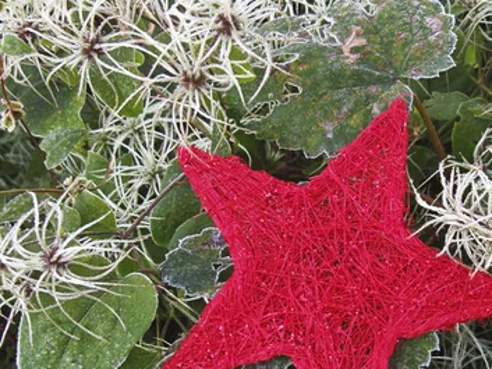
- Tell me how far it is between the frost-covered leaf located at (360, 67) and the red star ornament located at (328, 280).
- 0.08 metres
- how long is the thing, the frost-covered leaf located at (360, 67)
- 0.07 metres
